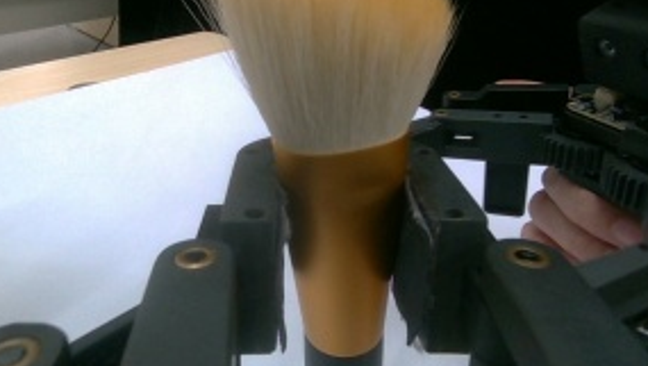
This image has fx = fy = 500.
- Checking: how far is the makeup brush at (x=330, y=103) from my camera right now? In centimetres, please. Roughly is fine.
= 7
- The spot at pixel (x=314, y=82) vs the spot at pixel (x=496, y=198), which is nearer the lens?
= spot at pixel (x=314, y=82)
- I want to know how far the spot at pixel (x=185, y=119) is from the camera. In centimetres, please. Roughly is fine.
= 42
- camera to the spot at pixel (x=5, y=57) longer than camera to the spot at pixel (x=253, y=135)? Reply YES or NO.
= YES
